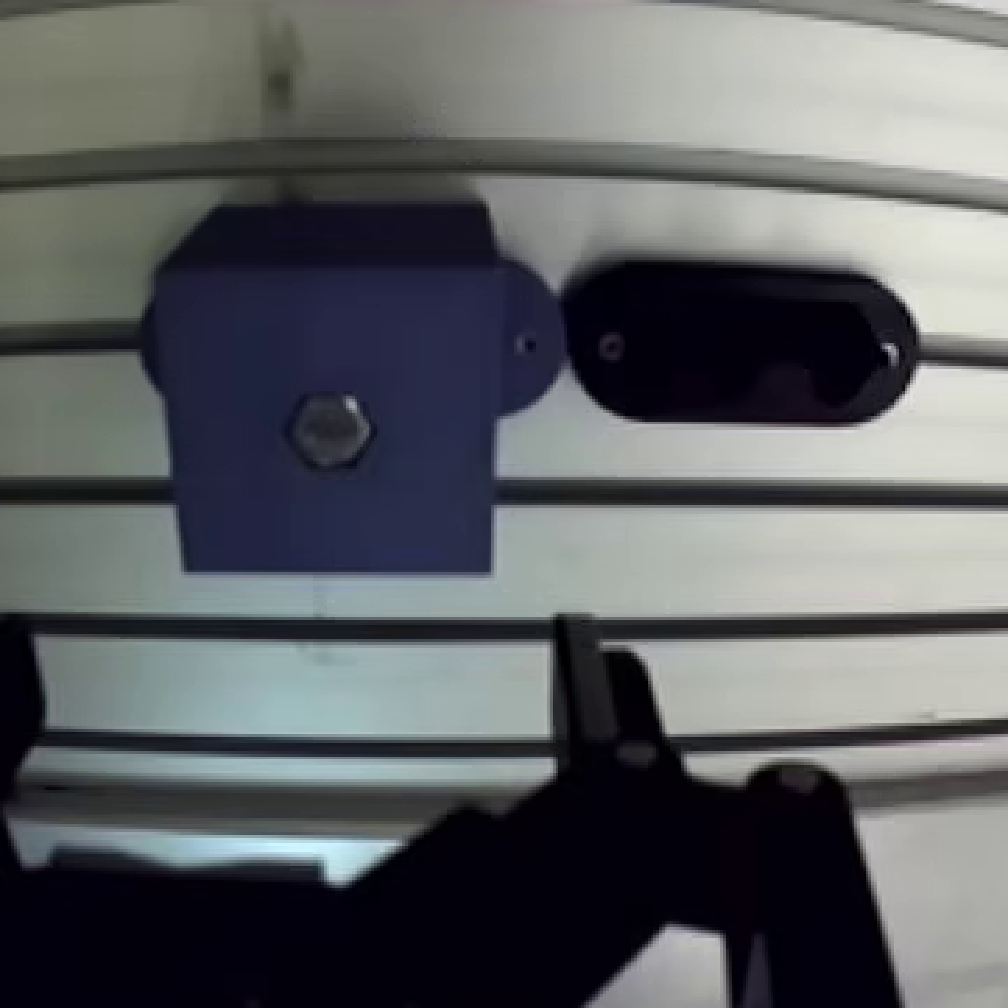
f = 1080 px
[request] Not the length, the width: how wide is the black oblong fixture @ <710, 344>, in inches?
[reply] 1.7 in
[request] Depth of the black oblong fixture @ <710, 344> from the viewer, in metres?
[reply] 0.280 m
